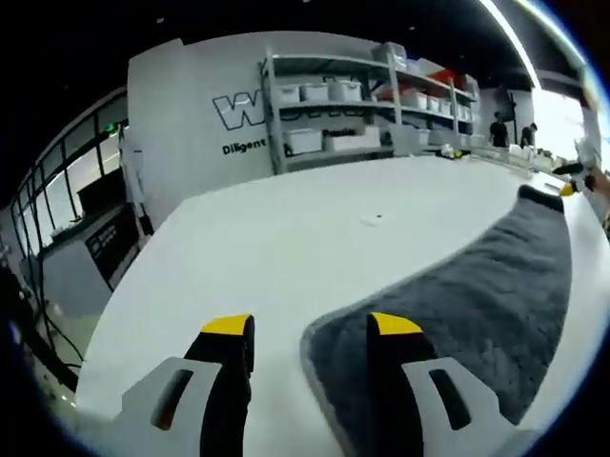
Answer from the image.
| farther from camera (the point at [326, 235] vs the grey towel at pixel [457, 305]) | The point at [326, 235]. |
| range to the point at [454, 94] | 219.1 cm. |
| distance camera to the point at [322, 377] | 10.9 cm. |
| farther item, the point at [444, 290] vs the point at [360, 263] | The point at [360, 263]. |
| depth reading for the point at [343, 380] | 10.4 cm. |
